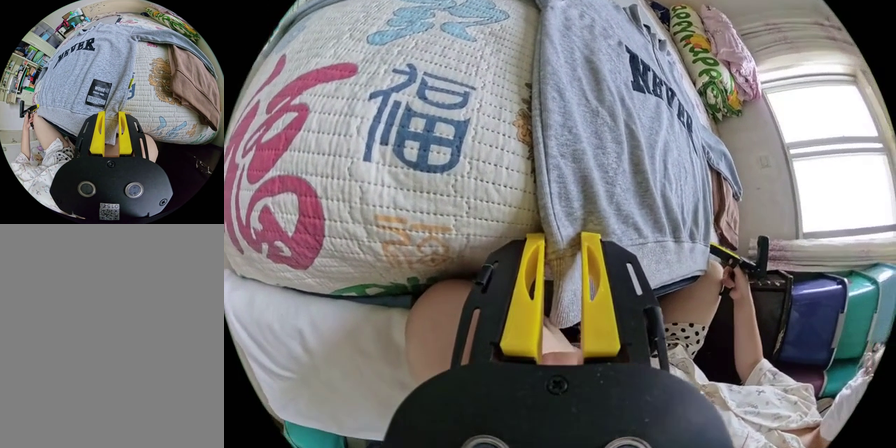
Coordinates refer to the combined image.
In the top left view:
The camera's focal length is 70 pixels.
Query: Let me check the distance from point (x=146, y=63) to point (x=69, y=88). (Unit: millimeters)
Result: 307 mm
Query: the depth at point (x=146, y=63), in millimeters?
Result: 173 mm
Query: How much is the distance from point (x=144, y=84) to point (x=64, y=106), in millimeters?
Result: 295 mm
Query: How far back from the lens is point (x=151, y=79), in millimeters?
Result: 168 mm
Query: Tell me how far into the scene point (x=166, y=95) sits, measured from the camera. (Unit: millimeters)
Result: 157 mm
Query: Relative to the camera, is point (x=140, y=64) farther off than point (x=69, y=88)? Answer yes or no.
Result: No
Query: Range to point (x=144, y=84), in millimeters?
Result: 175 mm
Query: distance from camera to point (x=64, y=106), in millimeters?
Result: 220 mm
